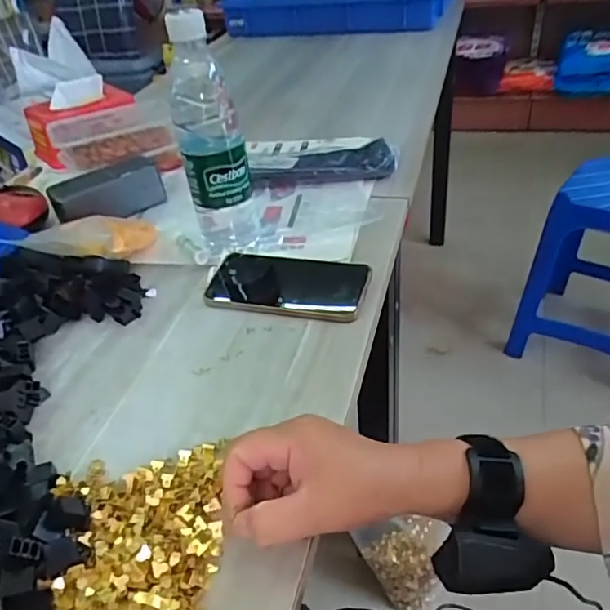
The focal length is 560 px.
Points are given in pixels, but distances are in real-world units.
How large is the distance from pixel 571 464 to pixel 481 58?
2.214m

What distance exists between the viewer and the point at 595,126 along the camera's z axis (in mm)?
2235

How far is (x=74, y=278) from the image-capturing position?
0.583 meters

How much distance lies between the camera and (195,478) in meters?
0.388

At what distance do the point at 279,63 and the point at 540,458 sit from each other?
1051mm

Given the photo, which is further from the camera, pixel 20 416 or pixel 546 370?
pixel 546 370

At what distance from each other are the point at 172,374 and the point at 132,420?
6.0cm

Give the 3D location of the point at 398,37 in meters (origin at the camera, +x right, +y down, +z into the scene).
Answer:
(0.211, -0.589, 1.330)

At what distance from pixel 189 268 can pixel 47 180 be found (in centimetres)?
34.7

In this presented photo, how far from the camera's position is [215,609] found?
1.031 ft

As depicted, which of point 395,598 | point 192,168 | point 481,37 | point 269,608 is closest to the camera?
point 269,608

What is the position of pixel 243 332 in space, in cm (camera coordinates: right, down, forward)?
(-5.7, 2.8, 52.1)

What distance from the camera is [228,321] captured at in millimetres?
540

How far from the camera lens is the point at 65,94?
0.889m

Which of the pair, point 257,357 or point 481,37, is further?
point 481,37

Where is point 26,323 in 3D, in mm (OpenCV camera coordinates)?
(-258, 20, 528)

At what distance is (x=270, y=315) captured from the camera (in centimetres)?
53.6

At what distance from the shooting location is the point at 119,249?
60.7cm

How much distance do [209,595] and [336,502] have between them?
100 millimetres

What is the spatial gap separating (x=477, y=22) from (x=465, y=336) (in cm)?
122.7

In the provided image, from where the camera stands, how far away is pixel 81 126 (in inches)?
32.50

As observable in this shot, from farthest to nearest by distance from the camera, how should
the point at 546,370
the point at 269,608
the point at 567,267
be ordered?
the point at 567,267 > the point at 546,370 > the point at 269,608

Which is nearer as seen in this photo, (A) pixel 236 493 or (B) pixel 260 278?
(A) pixel 236 493
